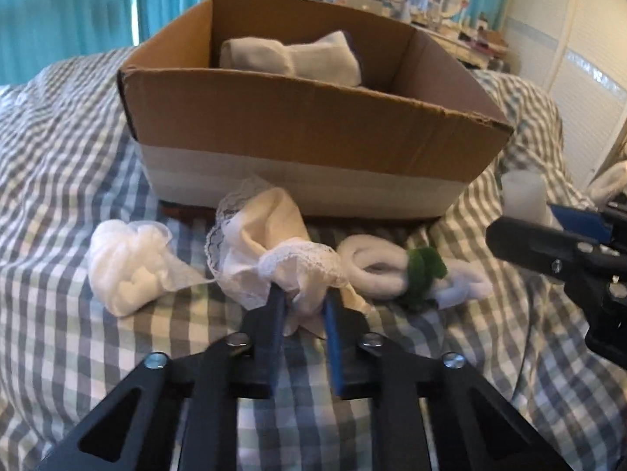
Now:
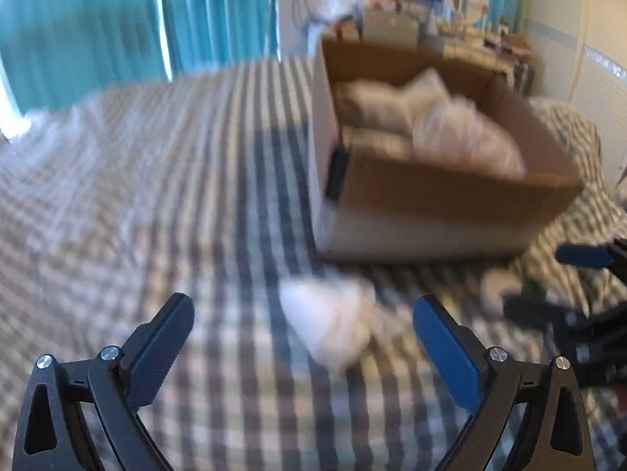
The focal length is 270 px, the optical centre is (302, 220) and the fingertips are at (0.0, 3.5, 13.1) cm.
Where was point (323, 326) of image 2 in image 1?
[95, 261]
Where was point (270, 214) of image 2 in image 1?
[136, 166]
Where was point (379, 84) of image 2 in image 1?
[273, 39]
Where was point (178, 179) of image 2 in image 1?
[76, 138]
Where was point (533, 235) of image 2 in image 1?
[450, 200]
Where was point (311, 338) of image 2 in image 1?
[90, 275]
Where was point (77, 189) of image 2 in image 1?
[4, 151]
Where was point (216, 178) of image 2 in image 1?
[104, 137]
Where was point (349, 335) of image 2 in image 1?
[118, 272]
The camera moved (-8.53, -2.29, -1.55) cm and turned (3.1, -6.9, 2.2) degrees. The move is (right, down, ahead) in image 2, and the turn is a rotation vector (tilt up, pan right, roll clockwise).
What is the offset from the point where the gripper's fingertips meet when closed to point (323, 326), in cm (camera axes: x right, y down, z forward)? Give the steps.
In image 1: (95, 261)
Lens distortion: too large to triangulate
Estimated depth ≈ 11.8 cm
Right of the camera ≈ 1.0 cm
Down from the camera ≈ 4.9 cm
From the fingertips = (right, down, depth) - fingertips = (1.0, 4.9, 11.8) - (0.0, 3.5, 13.1) = (1.0, 1.4, -1.3) cm
Would closing now pinch that exact spot? yes
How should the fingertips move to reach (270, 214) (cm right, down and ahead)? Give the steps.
In image 1: (136, 166)
Lens distortion: too large to triangulate
Estimated depth ≈ 21.6 cm
Right of the camera = (x - centre x) × depth / focal length = (270 - 302) × 21.6 / 270 = -2.6 cm
Down from the camera = (y - centre y) × depth / focal length = (214 - 220) × 21.6 / 270 = -0.5 cm
From the fingertips = (right, down, depth) - fingertips = (-2.6, -0.5, 21.6) - (0.0, 3.5, 13.1) = (-2.6, -4.0, 8.5) cm
Would closing now pinch that exact spot? no
